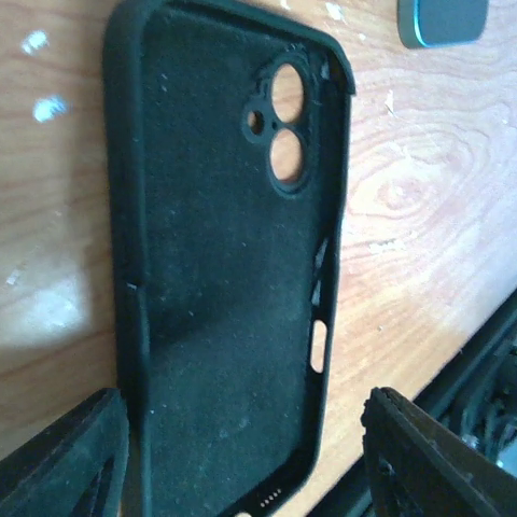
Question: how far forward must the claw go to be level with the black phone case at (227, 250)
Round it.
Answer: 0.03 meters.

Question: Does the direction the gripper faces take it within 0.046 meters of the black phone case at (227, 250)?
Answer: Yes.

